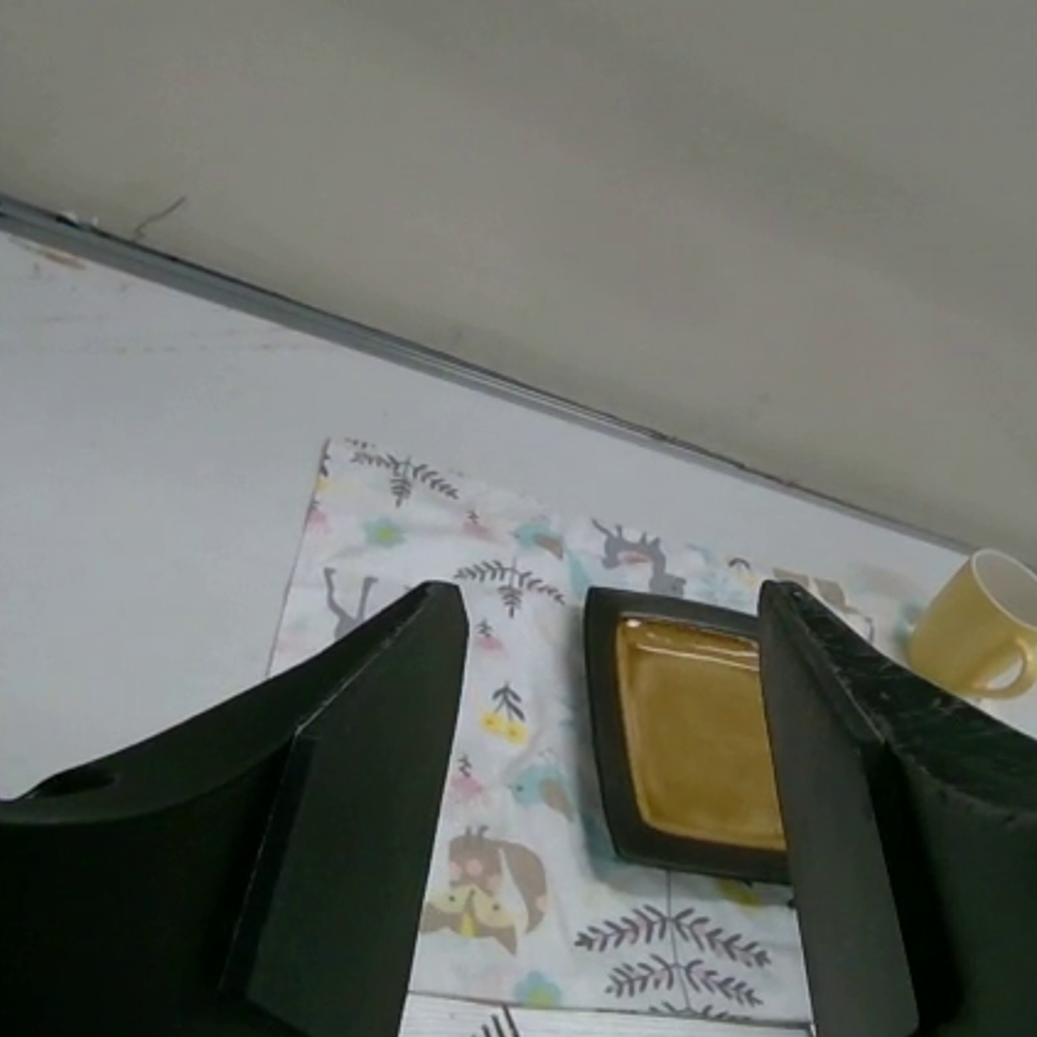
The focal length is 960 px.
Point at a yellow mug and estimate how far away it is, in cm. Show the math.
Position in the image: (989, 620)
Edge pixels: (932, 599), (1035, 651)
Span in pixels = √((1035 − 932)² + (651 − 599)²) = 115 px
Actual span ≈ 8.4 cm
Depth = focal length × actual span ÷ span in pixels = 960 × 8.4 ÷ 115 = 70.1 cm
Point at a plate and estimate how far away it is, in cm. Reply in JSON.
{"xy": [681, 750], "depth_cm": 58.7}
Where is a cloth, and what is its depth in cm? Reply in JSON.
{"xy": [541, 920], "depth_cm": 47.6}
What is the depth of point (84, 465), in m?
0.541
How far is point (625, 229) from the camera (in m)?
0.728
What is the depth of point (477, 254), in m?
0.729
